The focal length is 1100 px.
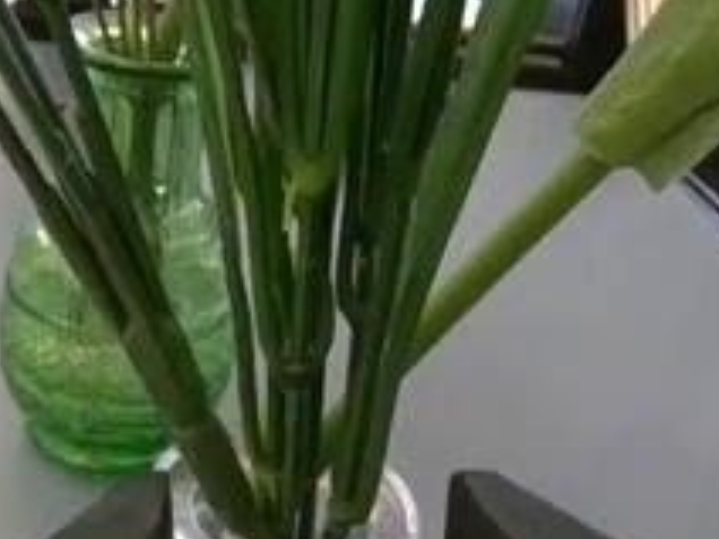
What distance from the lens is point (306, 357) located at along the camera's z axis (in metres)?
0.105

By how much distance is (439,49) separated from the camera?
0.093 metres

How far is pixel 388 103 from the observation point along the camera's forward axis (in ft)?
0.310

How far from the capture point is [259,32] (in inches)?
3.54

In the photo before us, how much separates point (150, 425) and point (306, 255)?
23.3 cm

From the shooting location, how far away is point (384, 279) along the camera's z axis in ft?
0.332

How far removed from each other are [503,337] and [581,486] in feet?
0.317

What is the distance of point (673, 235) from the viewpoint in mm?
597

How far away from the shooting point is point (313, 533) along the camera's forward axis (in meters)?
0.119

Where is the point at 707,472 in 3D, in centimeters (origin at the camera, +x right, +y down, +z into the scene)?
(12.2, 7.3, 40.7)

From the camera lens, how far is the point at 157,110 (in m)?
0.291

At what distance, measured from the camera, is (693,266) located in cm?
56.6

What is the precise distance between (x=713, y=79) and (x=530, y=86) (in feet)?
2.278

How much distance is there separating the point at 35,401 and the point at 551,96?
531 mm

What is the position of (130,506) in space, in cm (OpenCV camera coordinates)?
(-2.0, 2.1, 9.3)

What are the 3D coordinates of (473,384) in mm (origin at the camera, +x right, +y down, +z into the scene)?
(42, 45, 428)

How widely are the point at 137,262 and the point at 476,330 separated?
369 millimetres

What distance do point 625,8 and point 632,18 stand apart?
1.9cm
